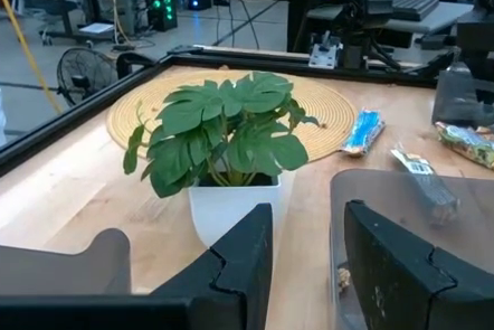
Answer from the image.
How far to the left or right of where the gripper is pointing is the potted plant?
left by 4.1 cm

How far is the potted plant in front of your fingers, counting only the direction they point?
11.7 cm

